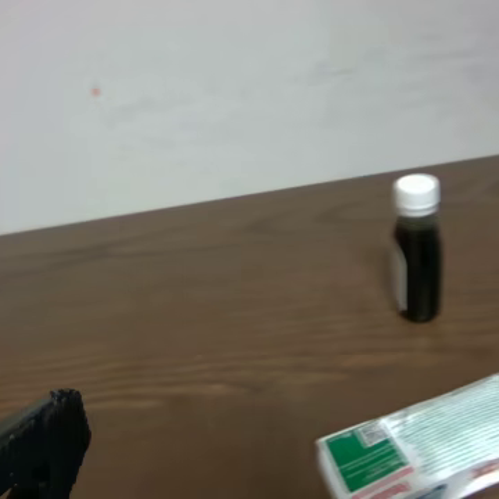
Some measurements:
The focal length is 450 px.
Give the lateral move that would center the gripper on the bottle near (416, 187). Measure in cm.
9.0 to the right
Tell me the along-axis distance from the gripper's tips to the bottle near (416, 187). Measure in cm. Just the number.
22.9
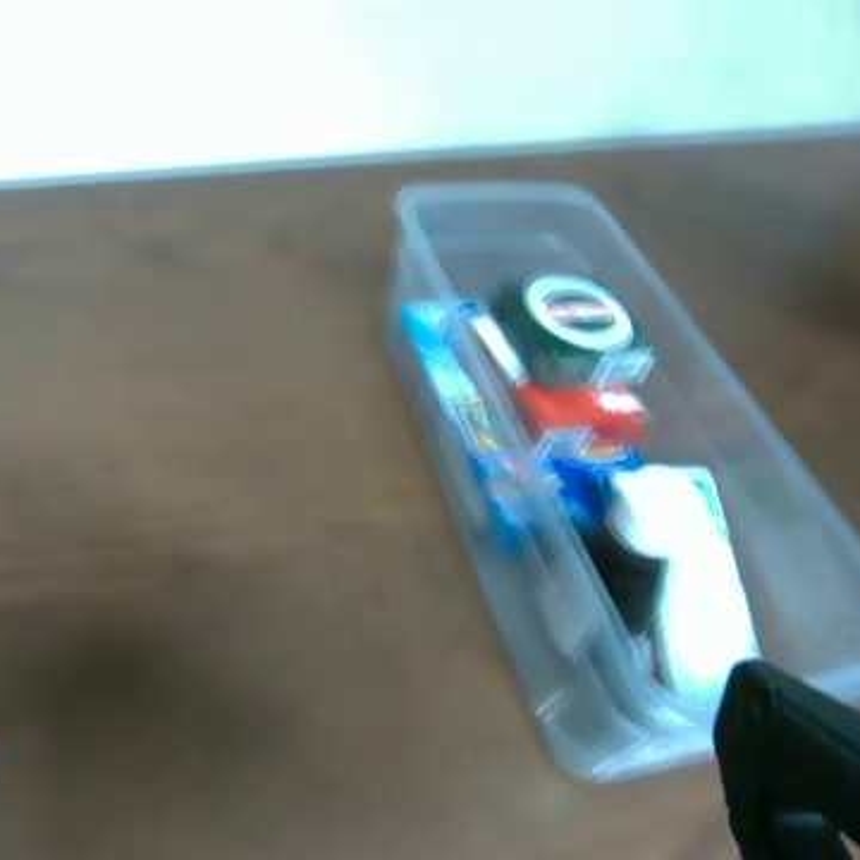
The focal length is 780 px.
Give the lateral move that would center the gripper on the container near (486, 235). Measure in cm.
9.7 to the right
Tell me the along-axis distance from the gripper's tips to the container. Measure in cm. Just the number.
41.1
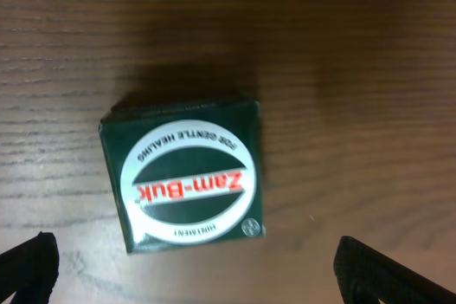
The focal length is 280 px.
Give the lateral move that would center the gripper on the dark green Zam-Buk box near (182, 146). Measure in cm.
0.5 to the left
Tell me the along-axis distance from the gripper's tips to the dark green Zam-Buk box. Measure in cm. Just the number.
2.9
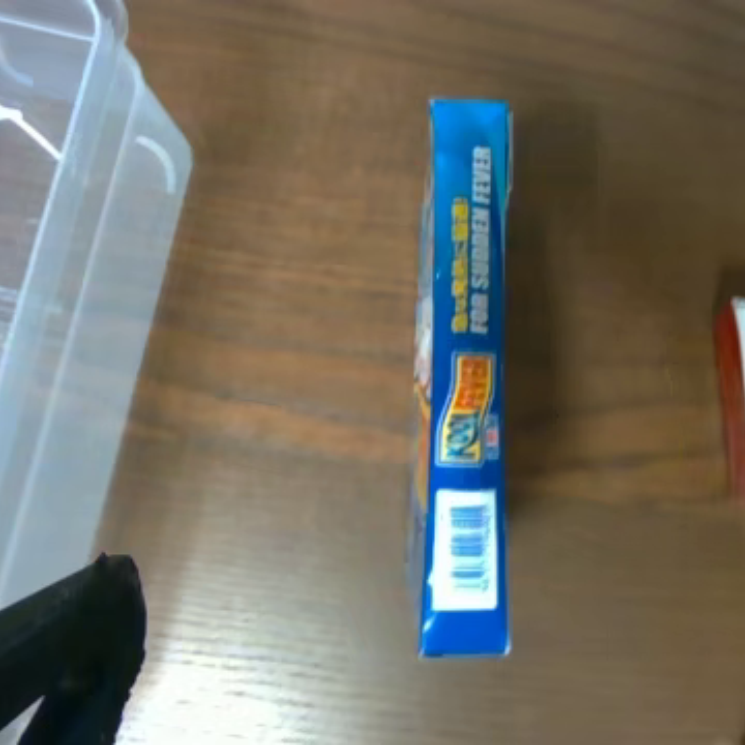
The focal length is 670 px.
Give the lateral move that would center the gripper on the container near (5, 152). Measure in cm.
21.8 to the left
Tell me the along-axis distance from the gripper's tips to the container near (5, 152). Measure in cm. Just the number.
24.7
